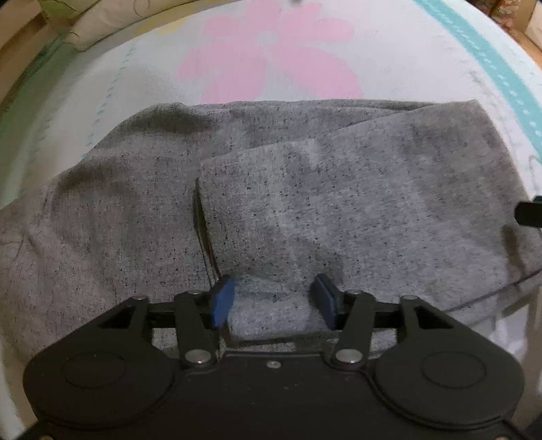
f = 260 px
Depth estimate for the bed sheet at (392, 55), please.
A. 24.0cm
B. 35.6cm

A.

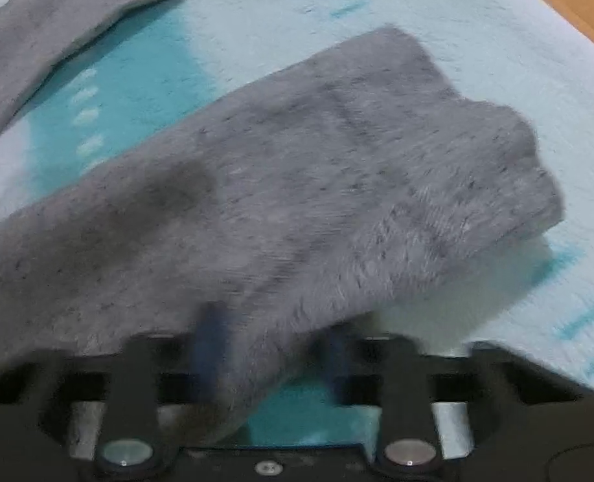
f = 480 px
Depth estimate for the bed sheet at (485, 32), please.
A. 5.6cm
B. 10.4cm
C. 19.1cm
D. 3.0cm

C.

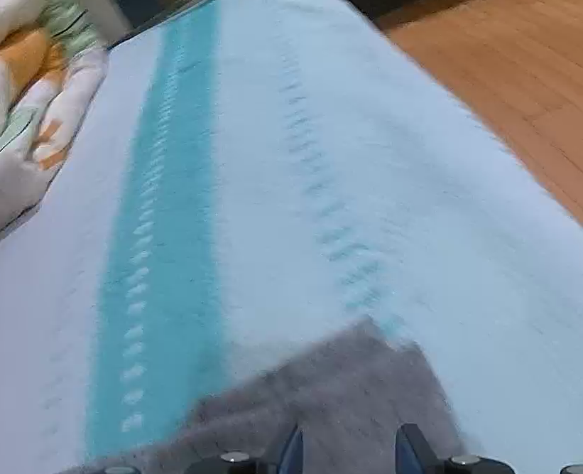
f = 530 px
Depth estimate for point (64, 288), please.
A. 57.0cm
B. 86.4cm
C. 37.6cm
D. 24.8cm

C.

